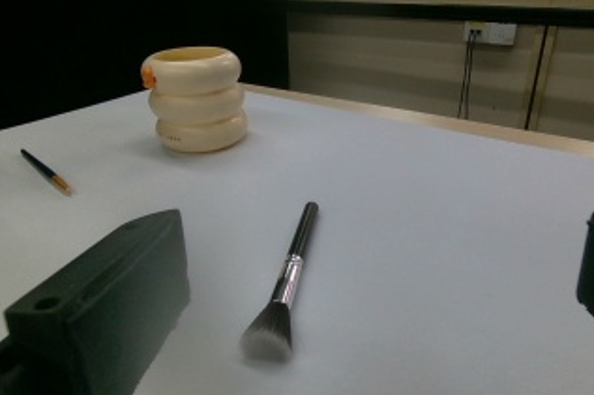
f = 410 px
### Raising the minimum range of a depth filter until one of the thin brush at <45, 171> or the makeup brush at <283, 283> is dropped, which goes first?
the makeup brush

### Suppose the frame were flipped horizontally; would the thin brush at <45, 171> then be rightward of the makeup brush at <283, 283>?
yes

### If this image were projected onto a thin screen and watched from behind the screen, would the thin brush at <45, 171> appear to the left or right of the makeup brush at <283, 283>?
right

### If a torch held at the camera lights two identical objects, which ends up lit more weakly, the thin brush at <45, 171> or the makeup brush at <283, 283>?
the thin brush

